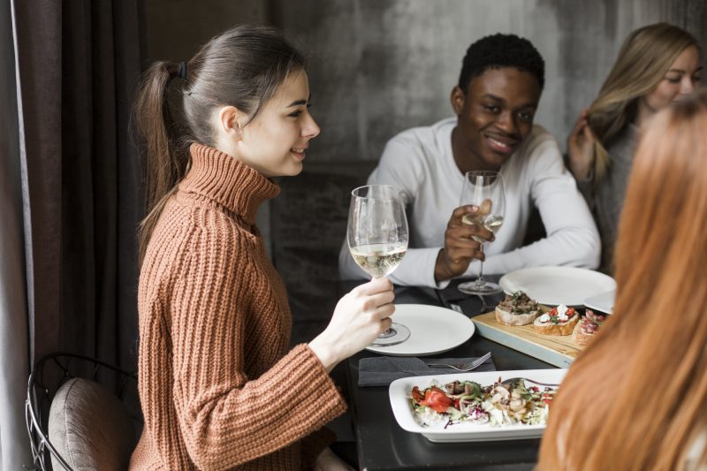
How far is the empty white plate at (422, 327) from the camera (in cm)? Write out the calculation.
Endpoints: (366, 349), (474, 325)
True size: about 23.9 cm
Apparent size = sqrt((474 - 366)^2 + (349 - 325)^2) = 111 px
Focal length: about 660 px
Depth = focal length * true size / apparent size = 660 * 23.9 / 111 = 142.1 cm
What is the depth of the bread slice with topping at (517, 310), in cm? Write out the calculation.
Endpoints: (495, 309), (539, 309)
True size: about 9.6 cm
Apparent size = 539 - 495 = 44 px
Depth = focal length * true size / apparent size = 660 * 9.6 / 44 = 144.0 cm
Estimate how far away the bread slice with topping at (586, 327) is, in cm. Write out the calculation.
Endpoints: (596, 313), (576, 344)
True size: about 7.4 cm
Apparent size = sqrt((596 - 576)^2 + (344 - 313)^2) = 37 px
Depth = focal length * true size / apparent size = 660 * 7.4 / 37 = 132.0 cm
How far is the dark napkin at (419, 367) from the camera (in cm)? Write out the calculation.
Endpoints: (357, 372), (494, 366)
True size: about 25.6 cm
Apparent size = sqrt((494 - 357)^2 + (372 - 366)^2) = 137 px
Depth = focal length * true size / apparent size = 660 * 25.6 / 137 = 123.3 cm
